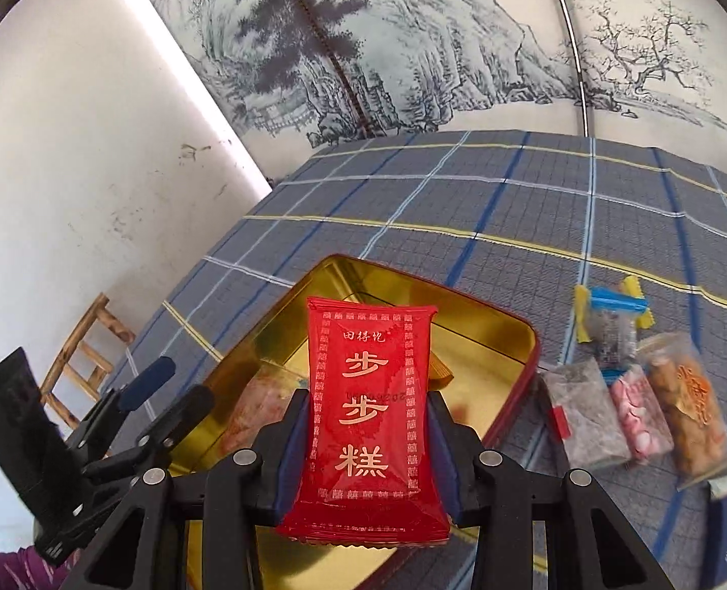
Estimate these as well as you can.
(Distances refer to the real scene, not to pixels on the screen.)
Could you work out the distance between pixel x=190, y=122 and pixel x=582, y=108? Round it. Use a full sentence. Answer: The distance separating pixel x=190, y=122 and pixel x=582, y=108 is roughly 44 inches.
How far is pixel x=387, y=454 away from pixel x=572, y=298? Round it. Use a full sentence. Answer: The actual distance between pixel x=387, y=454 and pixel x=572, y=298 is close to 7 inches.
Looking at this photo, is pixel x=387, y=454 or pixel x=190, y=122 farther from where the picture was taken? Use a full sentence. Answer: Ranking pixel x=387, y=454 and pixel x=190, y=122 by depth, the farther comes out as pixel x=190, y=122.
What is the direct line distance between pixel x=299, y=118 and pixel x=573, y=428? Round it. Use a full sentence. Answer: Measured point to point, pixel x=299, y=118 and pixel x=573, y=428 are 35 inches apart.
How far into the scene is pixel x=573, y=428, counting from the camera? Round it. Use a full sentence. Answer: Pixel x=573, y=428 appears at a camera distance of 5 inches.
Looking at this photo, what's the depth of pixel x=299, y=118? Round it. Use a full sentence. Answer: The distance between the lens and pixel x=299, y=118 is 30 inches.
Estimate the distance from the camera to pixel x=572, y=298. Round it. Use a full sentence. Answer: In camera coordinates, pixel x=572, y=298 has a depth of 8 inches.
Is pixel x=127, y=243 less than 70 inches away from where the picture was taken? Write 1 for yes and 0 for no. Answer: 1
